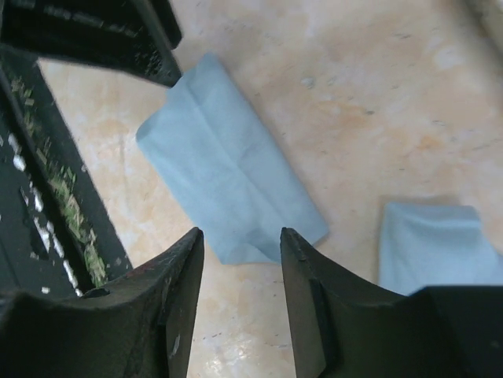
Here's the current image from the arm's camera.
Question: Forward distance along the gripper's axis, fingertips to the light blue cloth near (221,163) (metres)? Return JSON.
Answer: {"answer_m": 0.066}

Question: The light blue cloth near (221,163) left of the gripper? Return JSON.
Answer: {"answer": true}

